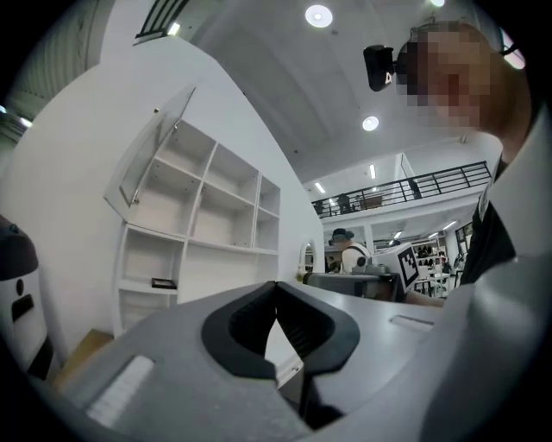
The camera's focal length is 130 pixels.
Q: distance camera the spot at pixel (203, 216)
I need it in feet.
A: 2.8 feet
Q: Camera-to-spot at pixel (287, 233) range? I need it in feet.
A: 5.6 feet
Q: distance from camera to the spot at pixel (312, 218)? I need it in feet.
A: 8.2 feet
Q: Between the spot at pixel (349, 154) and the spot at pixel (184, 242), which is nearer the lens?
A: the spot at pixel (184, 242)
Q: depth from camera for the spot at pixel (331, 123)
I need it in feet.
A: 13.2 feet
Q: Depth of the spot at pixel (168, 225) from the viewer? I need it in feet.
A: 2.1 feet
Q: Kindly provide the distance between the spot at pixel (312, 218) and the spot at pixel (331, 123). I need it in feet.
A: 13.6 feet
